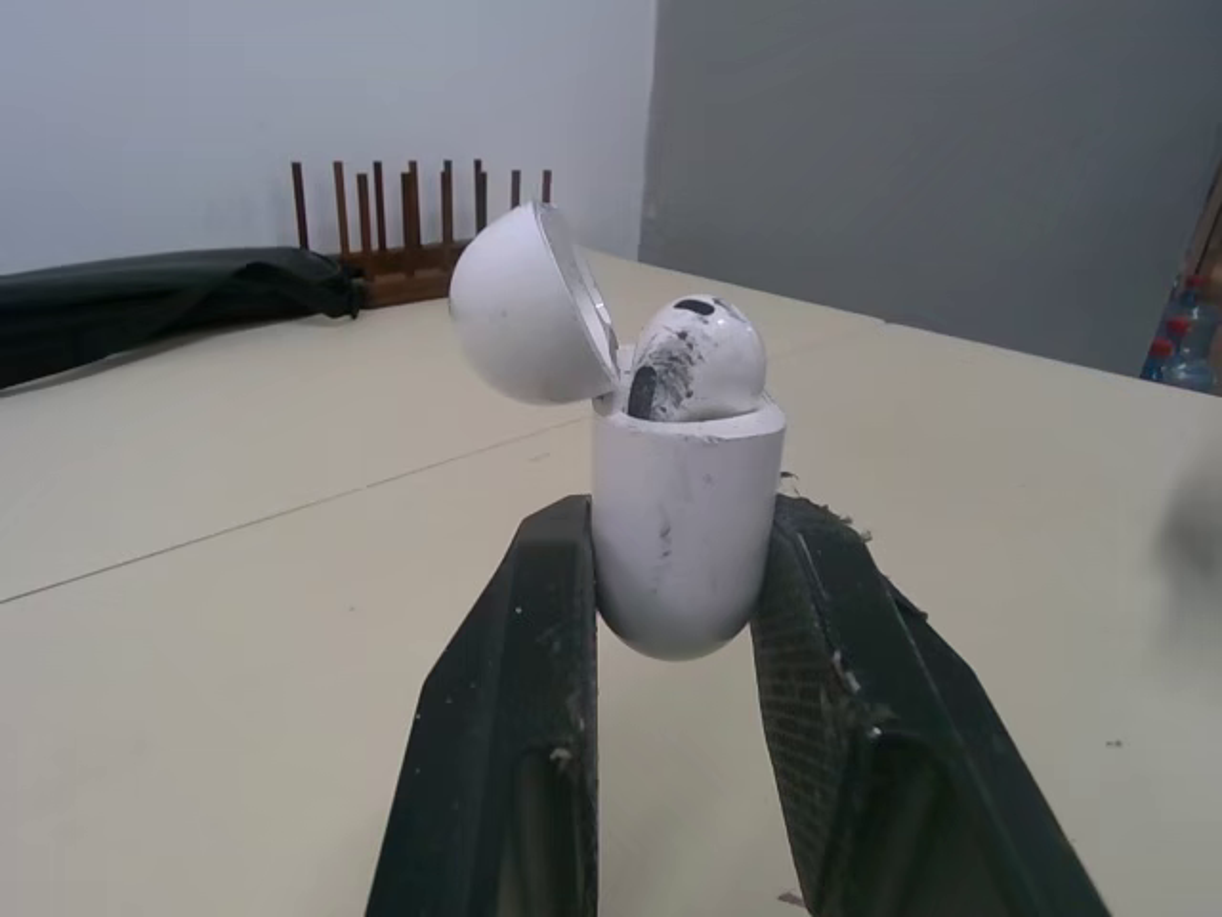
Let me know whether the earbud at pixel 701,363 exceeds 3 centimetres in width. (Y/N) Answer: N
